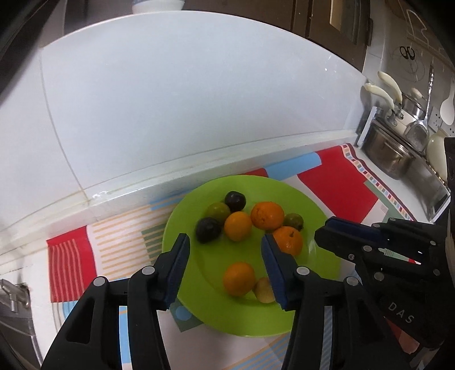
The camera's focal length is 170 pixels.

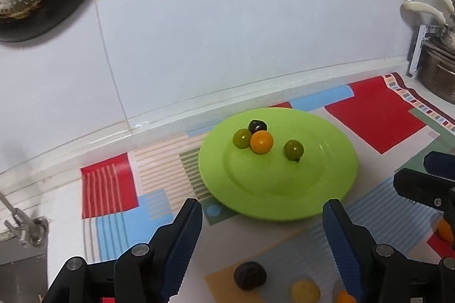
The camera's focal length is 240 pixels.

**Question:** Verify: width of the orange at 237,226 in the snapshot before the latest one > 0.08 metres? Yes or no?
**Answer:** no

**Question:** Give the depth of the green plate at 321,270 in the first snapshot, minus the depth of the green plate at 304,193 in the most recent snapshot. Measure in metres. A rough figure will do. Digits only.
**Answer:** -0.12

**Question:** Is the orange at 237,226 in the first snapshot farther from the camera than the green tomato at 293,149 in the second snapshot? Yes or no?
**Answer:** no

